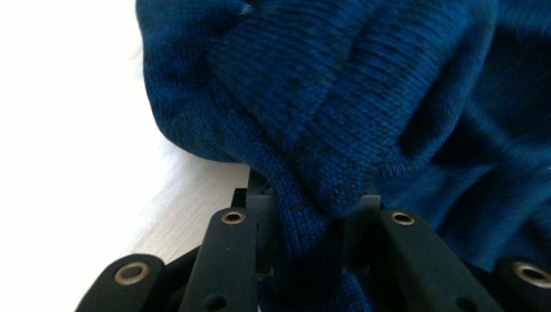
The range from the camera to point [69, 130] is 5.1 in.
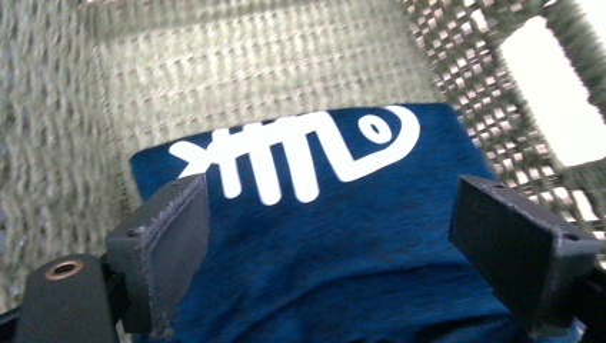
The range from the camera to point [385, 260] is 7.6 in.
